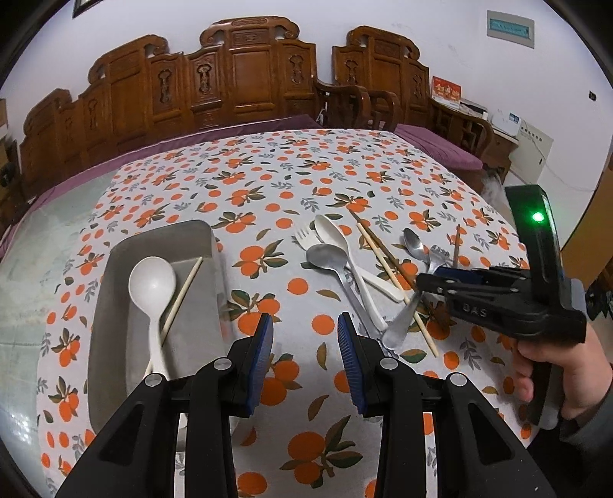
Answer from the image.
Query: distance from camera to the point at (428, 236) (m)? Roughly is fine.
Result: 0.30 meters
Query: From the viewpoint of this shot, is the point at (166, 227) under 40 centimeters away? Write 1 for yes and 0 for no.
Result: 1
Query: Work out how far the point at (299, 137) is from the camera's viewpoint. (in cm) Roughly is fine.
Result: 55 centimeters
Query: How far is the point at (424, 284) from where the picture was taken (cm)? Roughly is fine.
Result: 21 centimeters
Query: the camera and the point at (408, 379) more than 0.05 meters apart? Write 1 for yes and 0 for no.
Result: 1
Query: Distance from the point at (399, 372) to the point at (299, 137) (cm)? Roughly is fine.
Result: 60 centimeters
